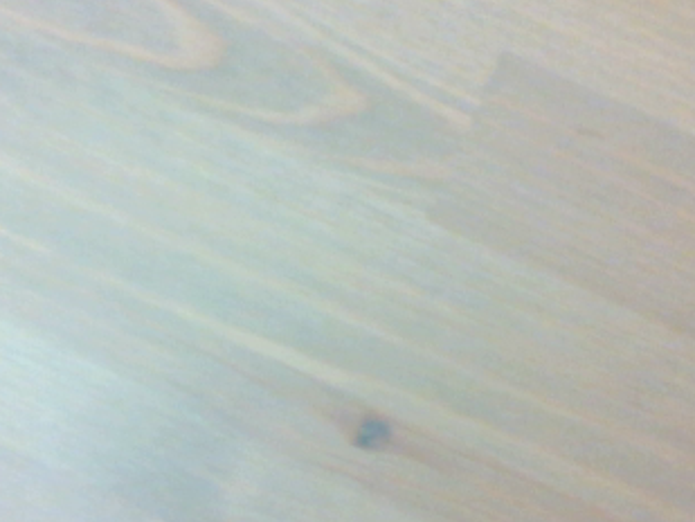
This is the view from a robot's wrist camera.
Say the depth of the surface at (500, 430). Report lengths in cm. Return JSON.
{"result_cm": 32.3}
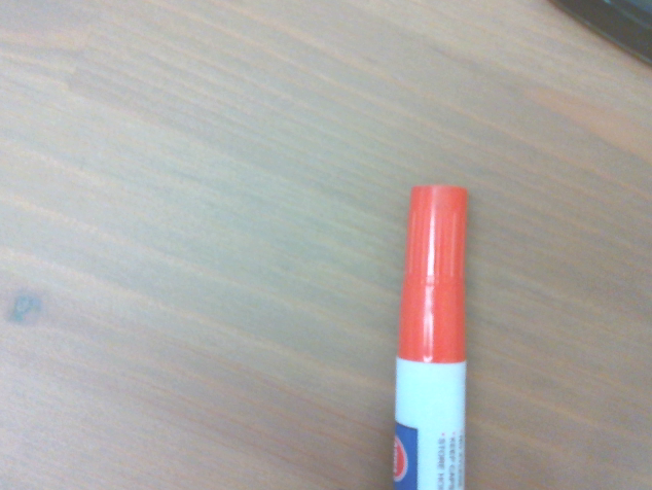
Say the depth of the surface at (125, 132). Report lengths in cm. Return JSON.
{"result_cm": 14.9}
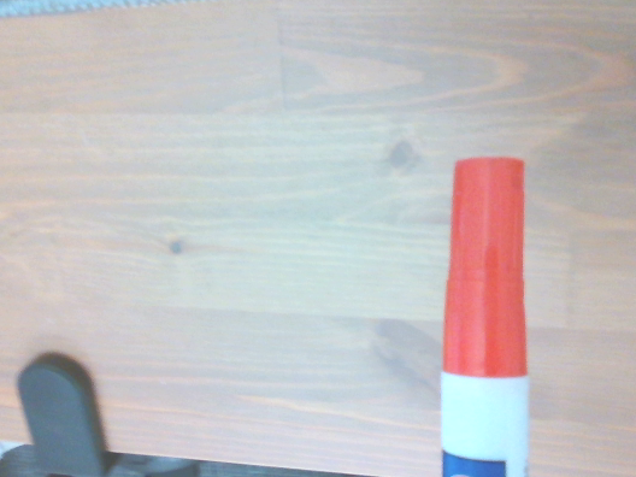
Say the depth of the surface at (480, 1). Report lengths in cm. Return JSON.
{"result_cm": 28.3}
